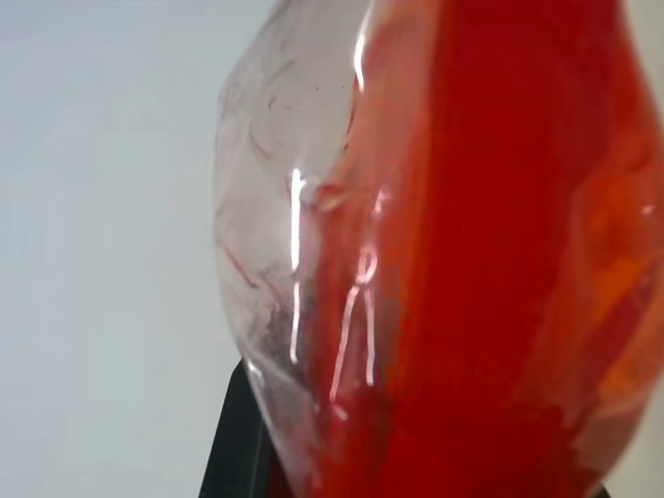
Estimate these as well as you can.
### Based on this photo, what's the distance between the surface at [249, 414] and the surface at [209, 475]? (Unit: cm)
1cm

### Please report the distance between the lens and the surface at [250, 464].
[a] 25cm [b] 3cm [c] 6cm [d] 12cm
[c]

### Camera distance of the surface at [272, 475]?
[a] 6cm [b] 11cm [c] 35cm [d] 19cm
[a]

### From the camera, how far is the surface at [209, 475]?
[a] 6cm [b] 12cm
[a]

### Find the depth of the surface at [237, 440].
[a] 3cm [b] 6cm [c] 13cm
[b]

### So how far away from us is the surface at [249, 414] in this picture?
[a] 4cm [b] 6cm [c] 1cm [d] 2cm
[b]

